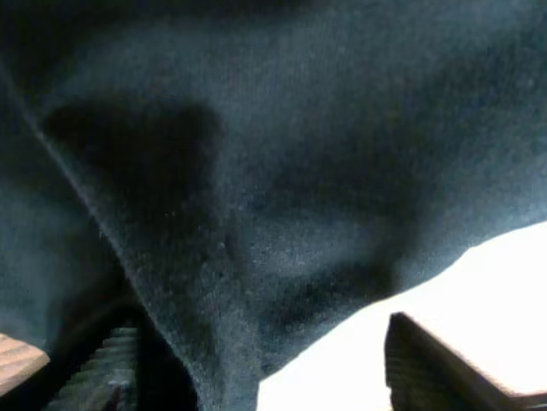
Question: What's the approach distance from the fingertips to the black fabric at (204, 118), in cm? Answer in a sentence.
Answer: Ignoring sideways offset, the black fabric at (204, 118) is ahead of the fingertips along the approach axis by 0.7 cm.

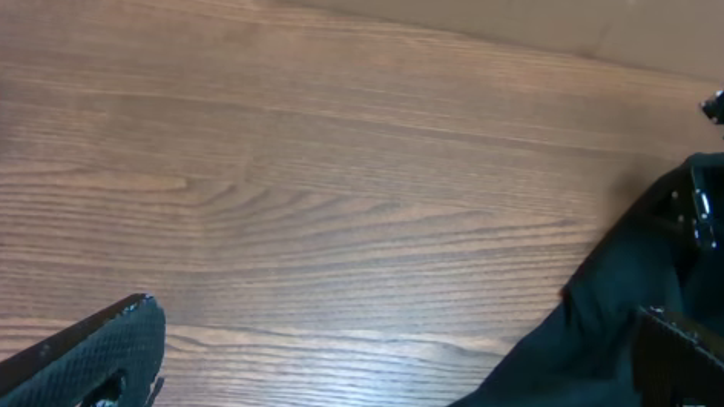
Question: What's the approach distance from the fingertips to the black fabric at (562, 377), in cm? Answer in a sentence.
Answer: Ignoring sideways offset, the black fabric at (562, 377) is ahead of the fingertips along the approach axis by 20.4 cm.

